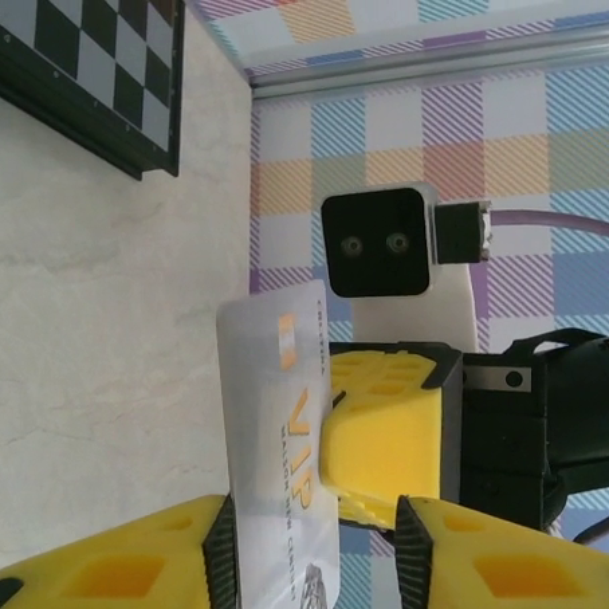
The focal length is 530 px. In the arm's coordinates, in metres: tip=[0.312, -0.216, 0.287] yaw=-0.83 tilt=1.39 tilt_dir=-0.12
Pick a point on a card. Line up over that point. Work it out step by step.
Card: pixel (279, 429)
Where the gripper would land: (266, 521)
Gap right in the picture ~ 0.002 m
Gap up in the picture ~ 0.016 m
Picture right, in the arm's axes = (cos(yaw), sin(yaw)) = (cos(-0.83), sin(-0.83)) = (0.675, -0.738)
Picture up, in the arm's axes = (-sin(yaw), cos(yaw)) = (0.738, 0.675)
Move = gap right * picture right + gap up * picture up = 0.002 * (0.675, -0.738) + 0.016 * (0.738, 0.675) = (0.013, 0.009) m
Goal = tip + move = (0.312, -0.216) + (0.013, 0.009) = (0.325, -0.207) m
Distance to move = sqrt(0.013**2 + 0.009**2) = 0.016 m
Already lined up (within 0.02 m)? 0.016 < 0.02, so yes
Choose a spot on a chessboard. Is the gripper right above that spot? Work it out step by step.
Chessboard: pixel (69, 69)
Where the gripper would land: (266, 521)
Gap right in the picture ~ 0.161 m (as if seen from straight overhead; perspective puts the point's pixel left of the landing spot)
Gap up in the picture ~ 0.267 m
Picture right, in the arm's axes = (cos(yaw), sin(yaw)) = (cos(-0.83), sin(-0.83)) = (0.675, -0.738)
Picture up, in the arm's axes = (-sin(yaw), cos(yaw)) = (0.738, 0.675)
Move = gap right * picture right + gap up * picture up = 0.161 * (0.675, -0.738) + 0.267 * (0.738, 0.675) = (0.306, 0.061) m
Goal = tip + move = (0.312, -0.216) + (0.306, 0.061) = (0.618, -0.155) m
Distance to move = sqrt(0.306**2 + 0.061**2) = 0.312 m
Lined up (within 0.02 m)? 0.312 >= 0.02, so no
